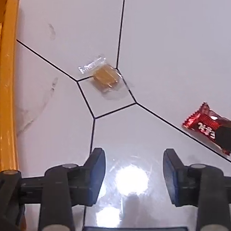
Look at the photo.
(1) Checking: how far is the orange tray @ (11, 11) from my camera right now? Use a full sentence.
Solution: The camera's distance to the orange tray @ (11, 11) comes out to 0.217 m.
(2) Which of the white table @ (215, 11) or the spot at (111, 147) is the shorter distance from the camera? Answer in a sentence.
Solution: Of the white table @ (215, 11) and the spot at (111, 147), the camera is closer to the spot at (111, 147).
(3) Tell me the distance from the viewpoint to the spot at (28, 43). Answer in a sentence.
Solution: Along the camera's viewing axis, the spot at (28, 43) is 0.287 m out.
(4) Say how much deeper the spot at (27, 89) sits than the spot at (116, 200). Answer in a sentence.
Solution: Taking the spot at (116, 200) as the reference, the spot at (27, 89) is farther away by 0.037 m.
(5) Distance of the spot at (160, 96) from the lens? Answer in a sentence.
Solution: Along the camera's viewing axis, the spot at (160, 96) is 0.276 m out.
(6) Which one is more distant from the lens: the spot at (223, 53) or the spot at (30, 188)? Answer in a sentence.
Solution: Of the two, the spot at (223, 53) and the spot at (30, 188), the farther is the spot at (223, 53).
